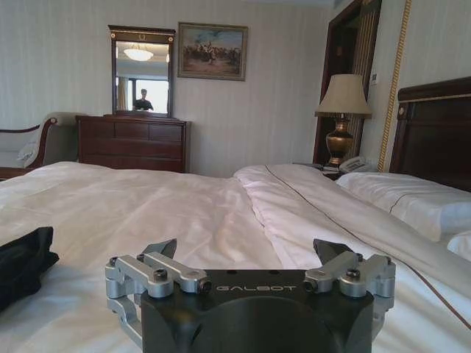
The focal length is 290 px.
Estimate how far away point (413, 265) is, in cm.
47.6
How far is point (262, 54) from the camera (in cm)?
340.7
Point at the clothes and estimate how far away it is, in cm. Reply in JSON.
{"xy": [22, 265], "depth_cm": 46.9}
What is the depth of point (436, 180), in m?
1.518
